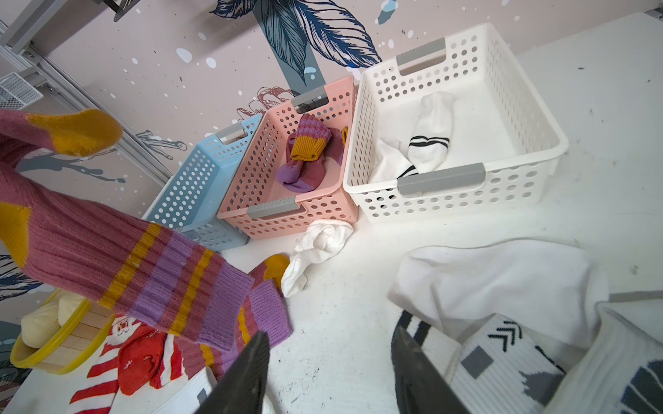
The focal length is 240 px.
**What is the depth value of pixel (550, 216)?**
The camera is 257 millimetres from pixel (550, 216).

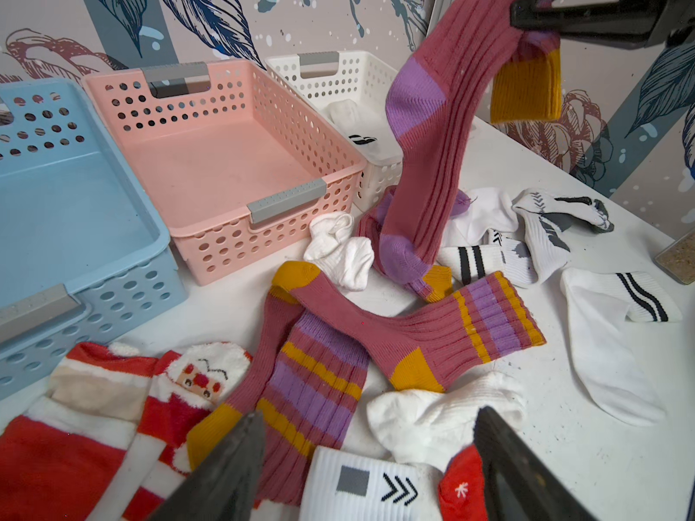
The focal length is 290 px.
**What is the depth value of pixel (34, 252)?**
The camera is 305 millimetres from pixel (34, 252).

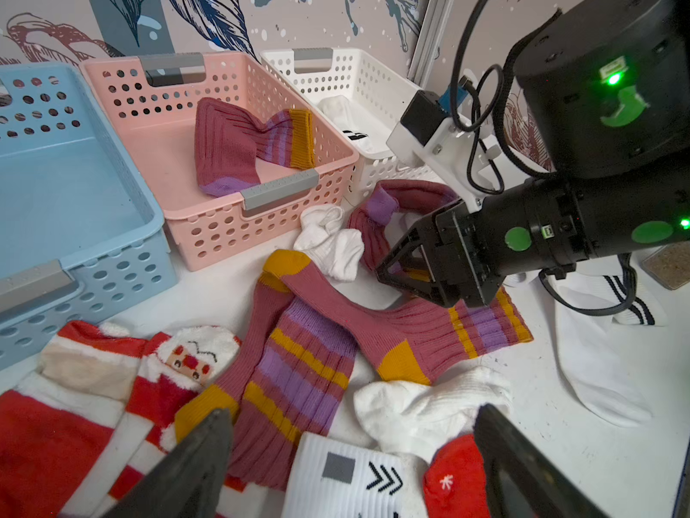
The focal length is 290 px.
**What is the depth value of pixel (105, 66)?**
The camera is 357 millimetres from pixel (105, 66).

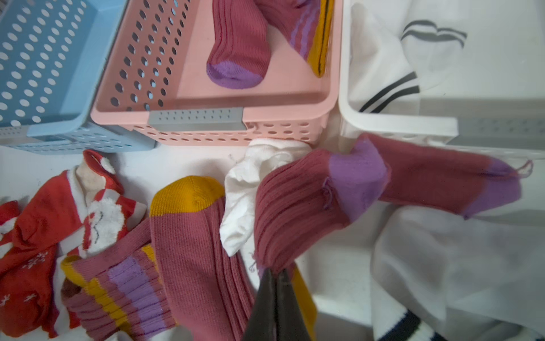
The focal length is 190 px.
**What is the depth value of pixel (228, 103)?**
The camera is 241 millimetres from pixel (228, 103).

